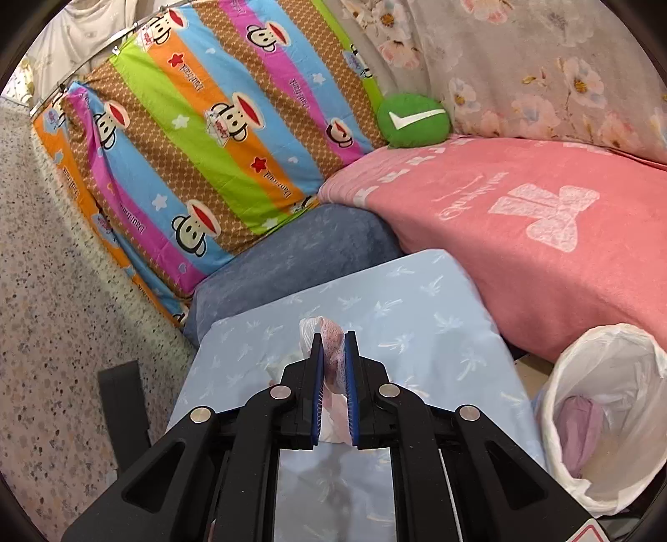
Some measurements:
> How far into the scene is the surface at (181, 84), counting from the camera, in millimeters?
625 mm
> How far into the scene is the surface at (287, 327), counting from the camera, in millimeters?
535 mm
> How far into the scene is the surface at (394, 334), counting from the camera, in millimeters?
407 mm
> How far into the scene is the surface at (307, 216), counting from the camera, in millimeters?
1086 mm
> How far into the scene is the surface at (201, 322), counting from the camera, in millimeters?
753 mm
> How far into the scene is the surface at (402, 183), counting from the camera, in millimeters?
758 mm
